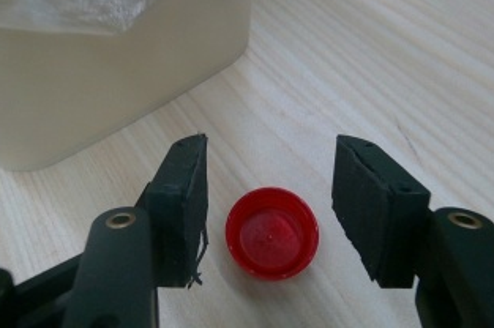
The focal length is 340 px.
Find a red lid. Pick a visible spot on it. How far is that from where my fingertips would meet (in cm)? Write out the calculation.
Where the fingertips would meet: at (268, 158), depth ≈ 11.2 cm
Red lid: at (270, 226), depth ≈ 13.0 cm
Ahead = object depth - fingertip depth = 13.0 - 11.2 = 1.8 cm
Right of the fingertips ≈ 0.2 cm
Down from the fingertips ≈ 2.7 cm
Total distance = √(ahead² + right² + down²) = √(1.8² + 0.2² + 2.7²) = 3.3 cm
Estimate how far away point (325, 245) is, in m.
0.130
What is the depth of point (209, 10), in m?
0.137
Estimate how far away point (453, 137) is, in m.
0.152
